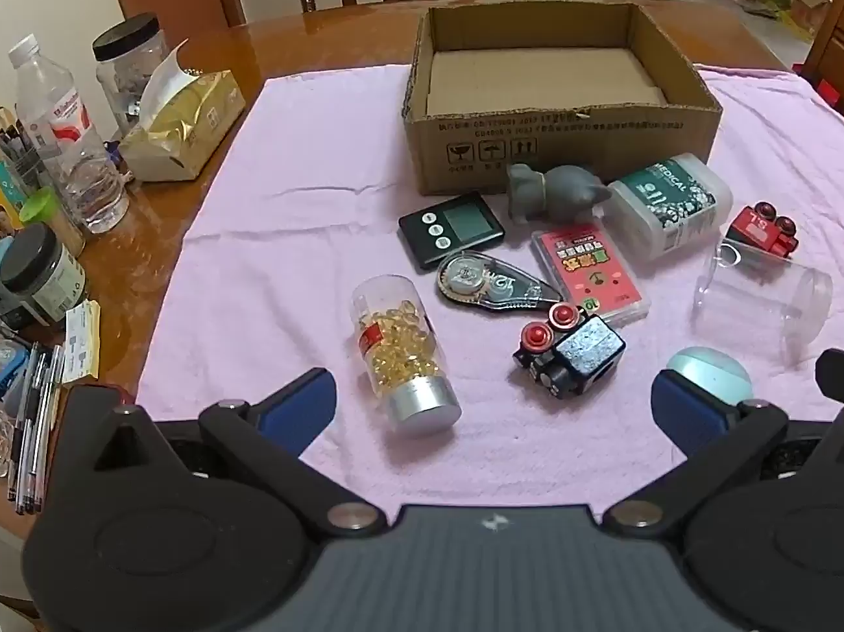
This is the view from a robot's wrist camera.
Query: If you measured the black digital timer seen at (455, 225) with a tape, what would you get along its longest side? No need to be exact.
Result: about 7 centimeters
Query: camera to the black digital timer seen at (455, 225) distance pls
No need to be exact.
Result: about 37 centimeters
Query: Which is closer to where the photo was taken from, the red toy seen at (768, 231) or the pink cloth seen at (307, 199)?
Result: the red toy
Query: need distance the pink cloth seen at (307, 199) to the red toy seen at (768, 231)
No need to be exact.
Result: about 38 centimeters
